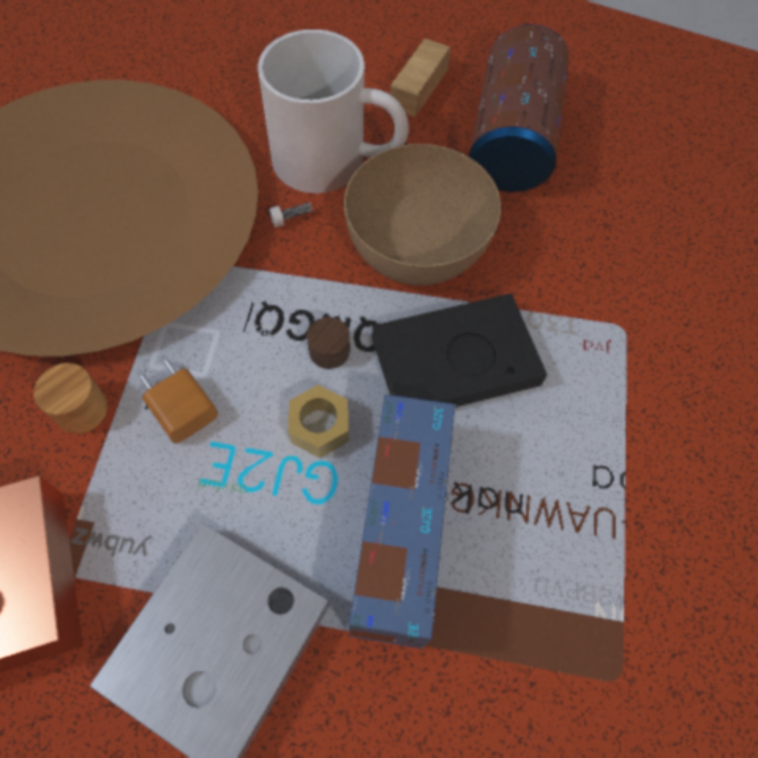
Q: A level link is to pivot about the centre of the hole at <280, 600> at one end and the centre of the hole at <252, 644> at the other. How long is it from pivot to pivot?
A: 2.8 cm
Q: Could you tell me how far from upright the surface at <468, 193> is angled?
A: 21°
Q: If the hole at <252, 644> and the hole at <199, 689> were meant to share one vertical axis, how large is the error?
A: 3.5 cm
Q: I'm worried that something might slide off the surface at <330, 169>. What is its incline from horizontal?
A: 90°
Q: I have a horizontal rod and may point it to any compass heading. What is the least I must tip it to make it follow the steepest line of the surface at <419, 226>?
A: 0°
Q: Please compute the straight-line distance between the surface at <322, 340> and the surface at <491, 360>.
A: 11.6 cm
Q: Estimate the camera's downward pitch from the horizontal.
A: 64°
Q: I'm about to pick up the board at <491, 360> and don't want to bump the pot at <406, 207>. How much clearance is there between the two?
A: 2.1 cm
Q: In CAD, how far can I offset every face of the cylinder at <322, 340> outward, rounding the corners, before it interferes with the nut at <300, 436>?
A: 2.2 cm
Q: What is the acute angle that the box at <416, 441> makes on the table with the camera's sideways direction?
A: 82°
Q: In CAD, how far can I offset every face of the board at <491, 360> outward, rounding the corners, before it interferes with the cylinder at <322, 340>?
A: 1.7 cm
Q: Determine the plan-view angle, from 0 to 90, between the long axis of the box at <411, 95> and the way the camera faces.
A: 24°
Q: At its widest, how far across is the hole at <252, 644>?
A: 1.1 cm
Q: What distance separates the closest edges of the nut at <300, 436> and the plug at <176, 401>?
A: 4.9 cm
